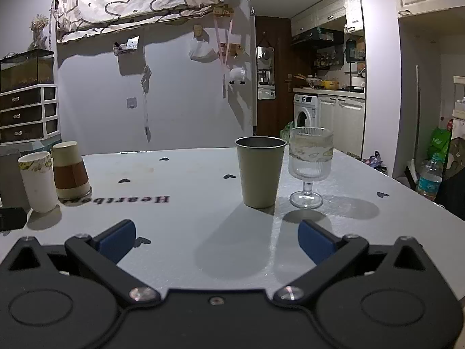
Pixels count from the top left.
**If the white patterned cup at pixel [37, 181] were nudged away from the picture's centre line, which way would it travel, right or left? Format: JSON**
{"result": "left"}

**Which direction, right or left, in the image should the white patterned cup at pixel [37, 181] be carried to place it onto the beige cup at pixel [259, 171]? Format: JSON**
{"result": "right"}

